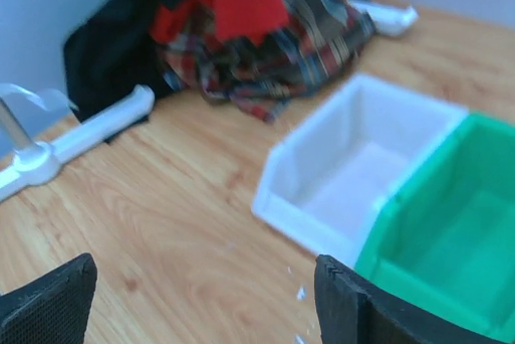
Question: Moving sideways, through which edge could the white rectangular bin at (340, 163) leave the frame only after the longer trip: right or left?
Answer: left

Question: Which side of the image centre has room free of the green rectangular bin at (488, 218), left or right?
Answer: left

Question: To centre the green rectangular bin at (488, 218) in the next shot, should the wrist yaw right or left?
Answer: right

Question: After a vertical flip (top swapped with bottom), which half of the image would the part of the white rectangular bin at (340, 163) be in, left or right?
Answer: right

